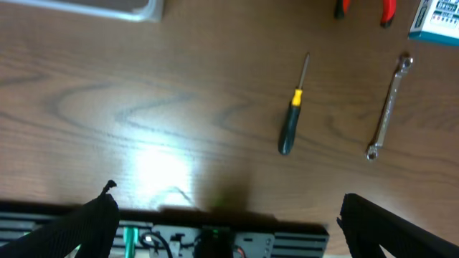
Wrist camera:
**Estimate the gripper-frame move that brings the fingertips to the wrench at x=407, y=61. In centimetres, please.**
26.4 cm right, then 1.9 cm up, then 28.1 cm forward

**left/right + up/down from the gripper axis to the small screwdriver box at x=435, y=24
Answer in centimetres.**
28.0 cm right, then 6.9 cm up

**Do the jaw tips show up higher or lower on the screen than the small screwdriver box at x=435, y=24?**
lower

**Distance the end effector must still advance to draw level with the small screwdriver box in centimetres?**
27.3 cm

